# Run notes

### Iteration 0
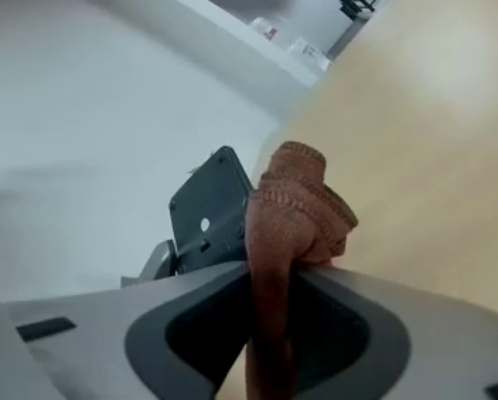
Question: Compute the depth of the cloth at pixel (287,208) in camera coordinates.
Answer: About 9.8 cm.


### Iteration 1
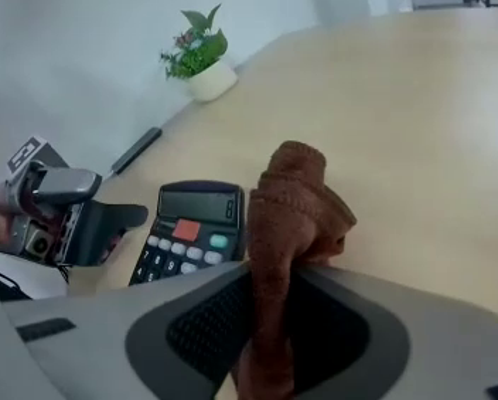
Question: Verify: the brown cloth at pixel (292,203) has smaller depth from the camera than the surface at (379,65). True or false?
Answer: True.

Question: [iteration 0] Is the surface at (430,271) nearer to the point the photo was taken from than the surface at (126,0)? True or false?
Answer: True.

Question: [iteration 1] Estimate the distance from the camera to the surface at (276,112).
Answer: About 32.6 cm.

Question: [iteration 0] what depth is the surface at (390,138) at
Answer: About 26.3 cm.

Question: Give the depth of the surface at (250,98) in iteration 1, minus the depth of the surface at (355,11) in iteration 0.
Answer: -224.6 cm.

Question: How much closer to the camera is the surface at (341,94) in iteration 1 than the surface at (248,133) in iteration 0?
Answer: 79.6 cm.

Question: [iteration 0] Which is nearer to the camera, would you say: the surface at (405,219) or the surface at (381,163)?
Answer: The surface at (405,219).

